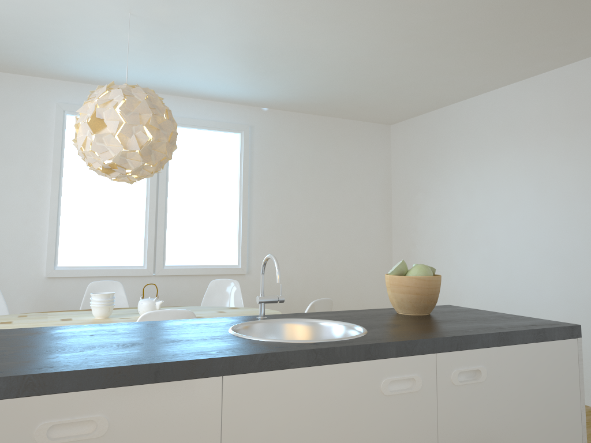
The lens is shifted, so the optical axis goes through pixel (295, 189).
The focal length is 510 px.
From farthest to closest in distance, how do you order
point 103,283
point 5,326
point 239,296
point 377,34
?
point 239,296
point 103,283
point 377,34
point 5,326

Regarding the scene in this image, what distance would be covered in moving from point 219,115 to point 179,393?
452cm

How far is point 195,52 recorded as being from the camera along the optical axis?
13.2 ft

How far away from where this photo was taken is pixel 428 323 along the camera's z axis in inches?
64.9

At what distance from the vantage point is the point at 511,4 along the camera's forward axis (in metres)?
3.18

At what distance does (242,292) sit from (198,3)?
308 cm

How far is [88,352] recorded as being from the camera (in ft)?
3.79

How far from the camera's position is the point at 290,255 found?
560cm

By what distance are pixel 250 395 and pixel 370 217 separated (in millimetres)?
5068

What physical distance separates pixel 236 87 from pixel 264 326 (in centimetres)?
360

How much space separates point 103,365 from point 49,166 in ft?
13.4

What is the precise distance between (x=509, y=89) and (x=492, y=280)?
1790 millimetres

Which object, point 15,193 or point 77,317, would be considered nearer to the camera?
point 77,317

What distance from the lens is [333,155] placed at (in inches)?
235

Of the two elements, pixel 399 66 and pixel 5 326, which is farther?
pixel 399 66

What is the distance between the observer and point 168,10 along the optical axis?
330 centimetres

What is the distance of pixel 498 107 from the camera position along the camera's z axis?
4.85m

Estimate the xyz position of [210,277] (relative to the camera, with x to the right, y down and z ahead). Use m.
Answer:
(-0.86, 0.90, 5.18)

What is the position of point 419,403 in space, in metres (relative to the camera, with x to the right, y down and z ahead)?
(0.33, 0.56, 1.34)

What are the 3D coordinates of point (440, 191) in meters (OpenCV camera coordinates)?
(1.56, 0.03, 5.51)

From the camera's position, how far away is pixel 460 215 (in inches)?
206

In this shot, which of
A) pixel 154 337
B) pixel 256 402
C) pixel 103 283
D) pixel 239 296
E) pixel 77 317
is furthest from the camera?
pixel 239 296

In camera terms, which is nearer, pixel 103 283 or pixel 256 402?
pixel 256 402
